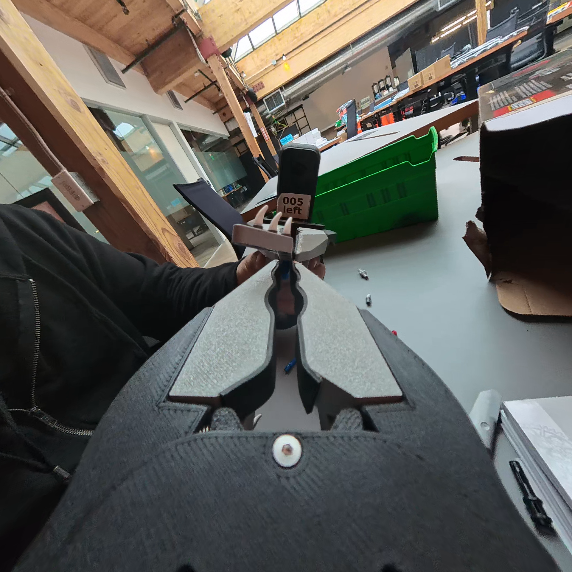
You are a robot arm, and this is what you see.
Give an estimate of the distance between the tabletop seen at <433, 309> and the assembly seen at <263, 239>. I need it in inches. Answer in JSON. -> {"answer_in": 8.1}
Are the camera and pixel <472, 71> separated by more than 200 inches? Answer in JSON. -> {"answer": false}
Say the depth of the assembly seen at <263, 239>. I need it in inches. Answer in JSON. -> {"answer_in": 4.5}
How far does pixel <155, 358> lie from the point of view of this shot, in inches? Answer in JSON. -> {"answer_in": 2.9}
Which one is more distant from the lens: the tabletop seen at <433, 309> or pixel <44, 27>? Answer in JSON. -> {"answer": "pixel <44, 27>"}
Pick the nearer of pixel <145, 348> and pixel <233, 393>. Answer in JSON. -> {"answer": "pixel <233, 393>"}
